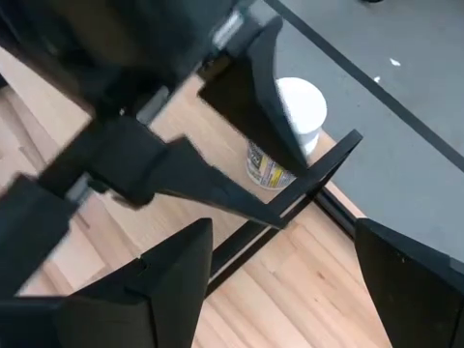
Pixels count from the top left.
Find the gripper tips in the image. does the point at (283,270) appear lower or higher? Lower
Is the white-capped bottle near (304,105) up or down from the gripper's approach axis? Up
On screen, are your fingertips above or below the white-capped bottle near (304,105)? Below
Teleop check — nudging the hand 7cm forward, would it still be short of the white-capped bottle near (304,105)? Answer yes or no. Yes
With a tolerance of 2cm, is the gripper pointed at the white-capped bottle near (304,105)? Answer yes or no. No
